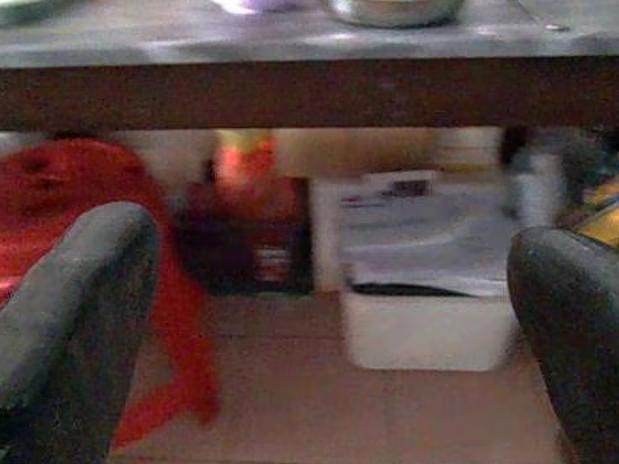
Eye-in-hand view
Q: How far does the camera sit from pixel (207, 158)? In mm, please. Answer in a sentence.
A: The distance from the camera to pixel (207, 158) is 1203mm.
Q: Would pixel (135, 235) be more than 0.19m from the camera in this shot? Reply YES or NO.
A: NO
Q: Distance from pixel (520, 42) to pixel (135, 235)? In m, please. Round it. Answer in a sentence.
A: Going straight from pixel (135, 235) to pixel (520, 42) covers 0.44m.
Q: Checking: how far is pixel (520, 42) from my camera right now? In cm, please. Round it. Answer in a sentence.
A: Looking through the camera, pixel (520, 42) is about 45cm away.
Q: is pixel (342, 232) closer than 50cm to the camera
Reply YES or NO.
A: NO
